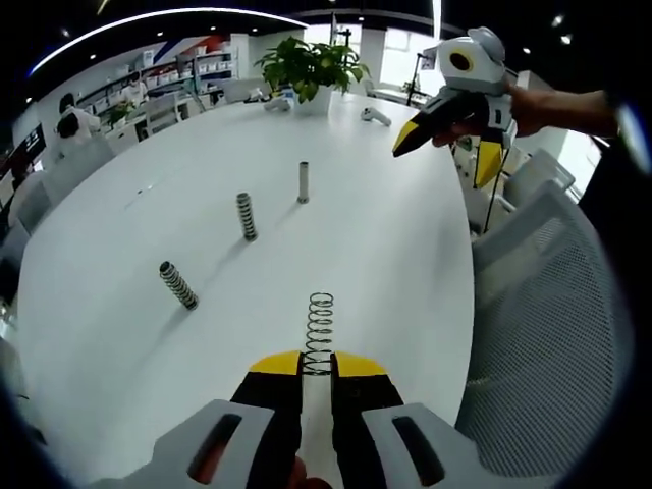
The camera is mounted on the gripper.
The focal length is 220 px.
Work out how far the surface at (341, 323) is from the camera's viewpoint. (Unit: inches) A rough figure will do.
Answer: approximately 7 inches
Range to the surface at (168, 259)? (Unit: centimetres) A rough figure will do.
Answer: approximately 21 centimetres
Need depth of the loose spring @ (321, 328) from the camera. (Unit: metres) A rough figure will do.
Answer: approximately 0.18 metres
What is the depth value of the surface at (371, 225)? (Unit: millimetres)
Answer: approximately 273 millimetres
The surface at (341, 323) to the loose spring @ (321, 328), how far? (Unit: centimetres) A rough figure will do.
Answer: approximately 2 centimetres
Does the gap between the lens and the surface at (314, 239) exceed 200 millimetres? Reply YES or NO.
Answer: YES
